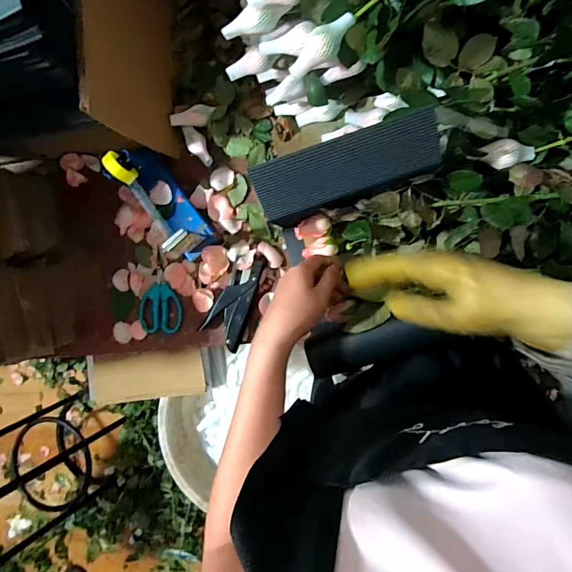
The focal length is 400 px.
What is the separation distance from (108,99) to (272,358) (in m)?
0.47

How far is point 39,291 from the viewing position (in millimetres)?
694

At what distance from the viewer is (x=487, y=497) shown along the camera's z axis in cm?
23.5

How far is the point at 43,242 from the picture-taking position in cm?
71.0

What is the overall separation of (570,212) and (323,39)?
367 millimetres

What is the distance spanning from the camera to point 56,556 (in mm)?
1723

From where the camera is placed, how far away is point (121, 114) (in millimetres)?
610

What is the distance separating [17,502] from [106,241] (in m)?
1.49

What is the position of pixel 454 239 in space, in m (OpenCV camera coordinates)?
(0.193, -0.055, 0.449)

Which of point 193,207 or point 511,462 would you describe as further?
point 193,207

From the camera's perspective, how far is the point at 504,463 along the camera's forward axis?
24.9 centimetres

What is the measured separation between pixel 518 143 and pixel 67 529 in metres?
1.99

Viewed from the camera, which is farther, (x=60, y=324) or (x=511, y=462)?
(x=60, y=324)

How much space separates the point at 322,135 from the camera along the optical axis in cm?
60.6

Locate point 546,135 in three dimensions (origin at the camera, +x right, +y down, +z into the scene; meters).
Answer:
(0.330, -0.191, 0.481)

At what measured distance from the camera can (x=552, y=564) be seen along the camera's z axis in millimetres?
199

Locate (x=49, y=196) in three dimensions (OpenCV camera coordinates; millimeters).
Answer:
(-433, -167, 732)

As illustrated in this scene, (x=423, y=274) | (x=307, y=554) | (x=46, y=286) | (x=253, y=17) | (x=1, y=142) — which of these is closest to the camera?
(x=307, y=554)

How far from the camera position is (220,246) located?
674 millimetres

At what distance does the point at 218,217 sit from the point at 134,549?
5.255ft

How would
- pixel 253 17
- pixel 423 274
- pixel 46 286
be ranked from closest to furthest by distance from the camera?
pixel 423 274 < pixel 253 17 < pixel 46 286

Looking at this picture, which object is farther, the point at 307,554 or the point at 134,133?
the point at 134,133

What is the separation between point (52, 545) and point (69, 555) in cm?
7.7
